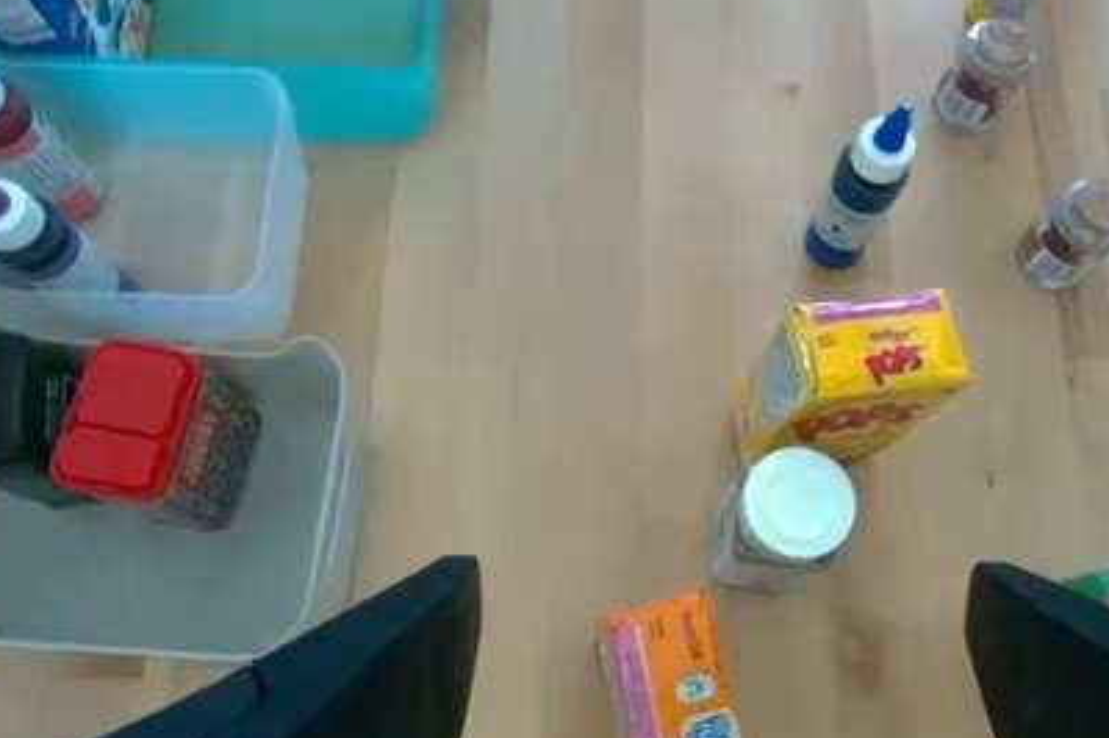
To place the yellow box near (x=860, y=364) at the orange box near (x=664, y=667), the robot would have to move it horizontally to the left in the image.
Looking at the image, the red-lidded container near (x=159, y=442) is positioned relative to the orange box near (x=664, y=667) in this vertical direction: up.
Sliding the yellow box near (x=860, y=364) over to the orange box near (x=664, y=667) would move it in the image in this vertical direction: down.
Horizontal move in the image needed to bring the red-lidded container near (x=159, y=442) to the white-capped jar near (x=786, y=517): right.
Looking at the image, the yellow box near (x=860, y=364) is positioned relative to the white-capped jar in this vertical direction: up.
